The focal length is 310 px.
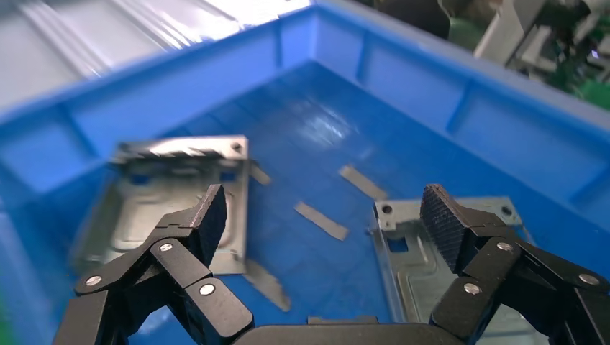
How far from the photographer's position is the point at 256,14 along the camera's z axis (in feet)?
1.892

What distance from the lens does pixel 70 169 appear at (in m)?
0.292

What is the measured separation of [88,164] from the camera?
0.302 meters

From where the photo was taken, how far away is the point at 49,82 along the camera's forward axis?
399 millimetres

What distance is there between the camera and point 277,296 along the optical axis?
0.810ft

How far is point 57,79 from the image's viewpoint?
40.7cm
